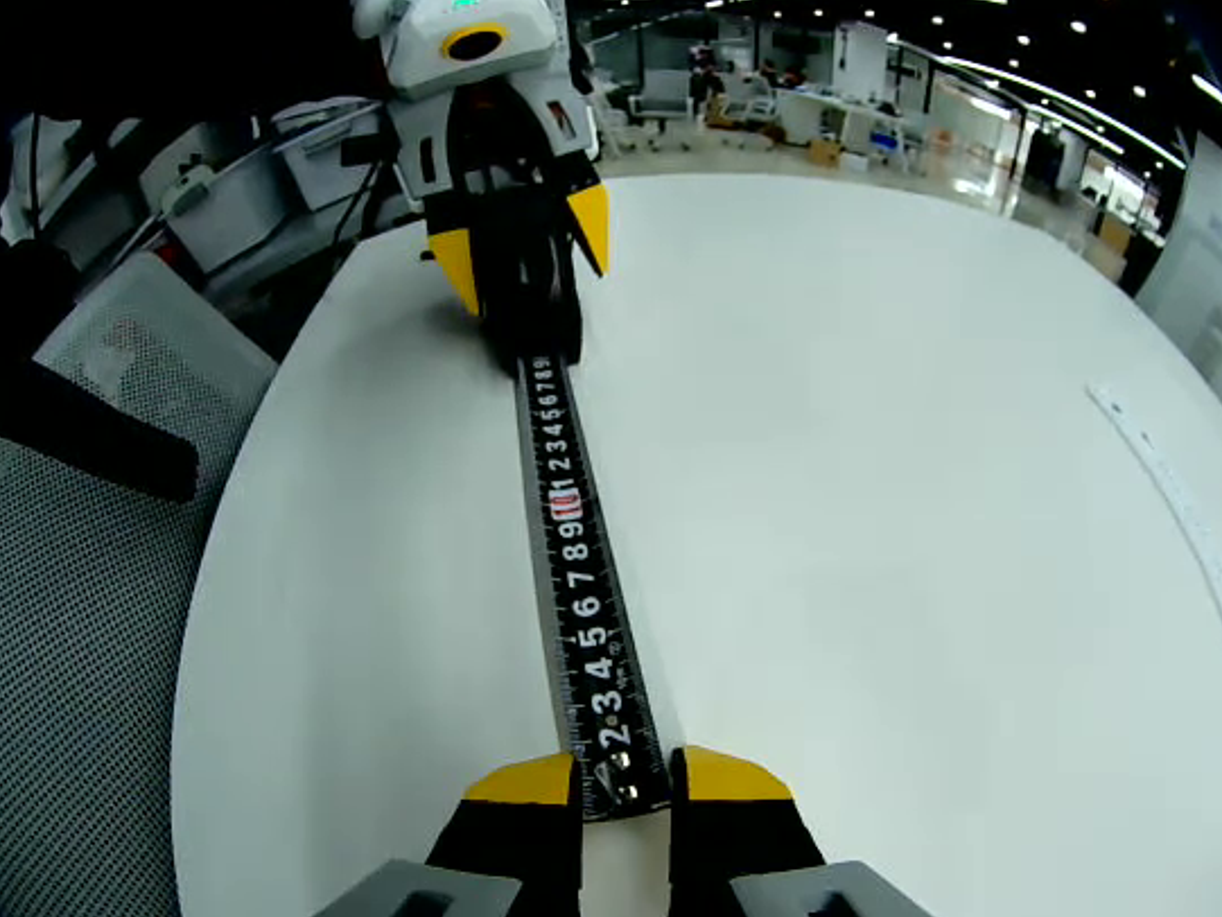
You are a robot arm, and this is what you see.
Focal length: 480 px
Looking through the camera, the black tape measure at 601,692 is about 12.7 centimetres away.
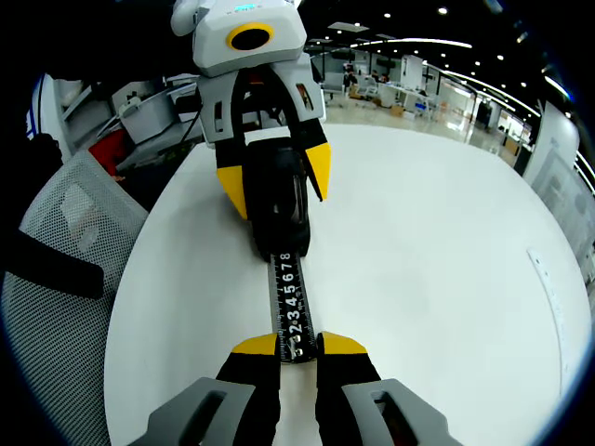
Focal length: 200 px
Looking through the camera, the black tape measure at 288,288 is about 14.0 centimetres away.
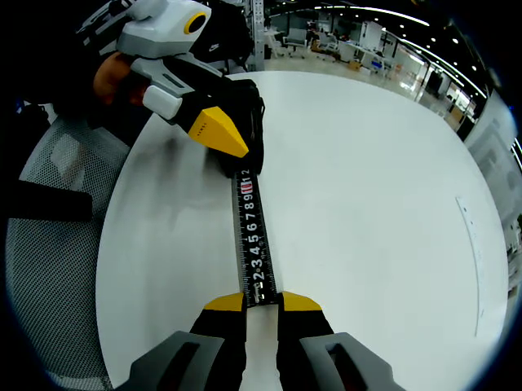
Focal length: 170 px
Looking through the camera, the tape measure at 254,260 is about 12.0 centimetres away.
